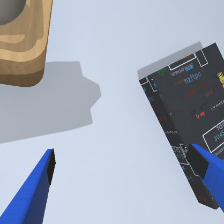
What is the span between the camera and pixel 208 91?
0.781 ft

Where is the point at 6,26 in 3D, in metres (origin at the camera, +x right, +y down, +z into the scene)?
(-0.108, -0.089, 0.166)

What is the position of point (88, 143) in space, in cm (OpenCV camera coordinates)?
(-2.7, 3.5, 18.9)

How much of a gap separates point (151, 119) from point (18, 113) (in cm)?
15.5

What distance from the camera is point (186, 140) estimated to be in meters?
0.214

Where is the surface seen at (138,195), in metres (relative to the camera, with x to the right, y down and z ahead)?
(0.030, 0.097, 0.205)

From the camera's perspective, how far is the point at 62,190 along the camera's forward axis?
6.76 inches

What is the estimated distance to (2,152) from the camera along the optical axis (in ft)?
0.502

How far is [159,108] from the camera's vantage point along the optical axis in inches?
8.60

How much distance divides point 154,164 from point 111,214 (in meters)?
0.076

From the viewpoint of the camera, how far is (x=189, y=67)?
0.231m

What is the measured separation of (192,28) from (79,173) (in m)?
0.260

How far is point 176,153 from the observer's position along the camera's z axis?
230 millimetres

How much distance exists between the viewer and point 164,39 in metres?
0.251

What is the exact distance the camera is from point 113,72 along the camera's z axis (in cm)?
21.3
